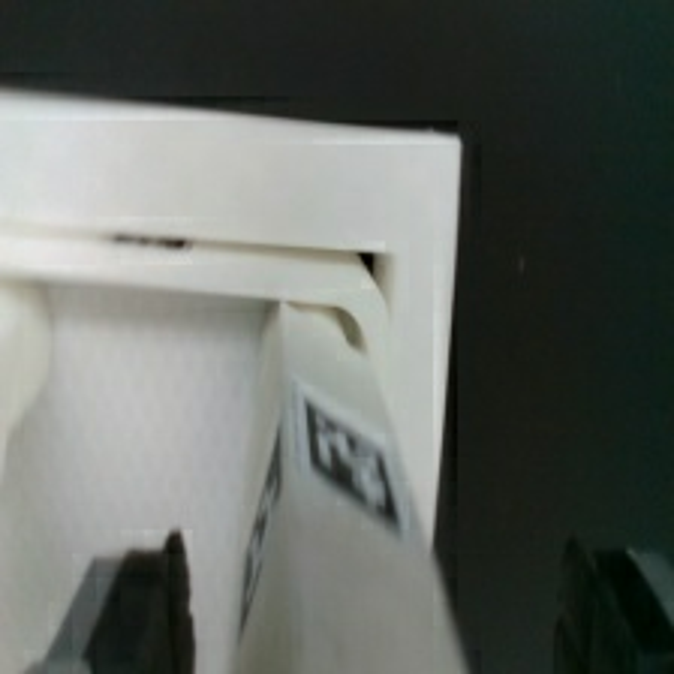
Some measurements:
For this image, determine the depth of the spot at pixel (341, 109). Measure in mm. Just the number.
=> 169
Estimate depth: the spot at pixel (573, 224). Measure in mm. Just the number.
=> 190
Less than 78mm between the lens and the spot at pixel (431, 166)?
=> No
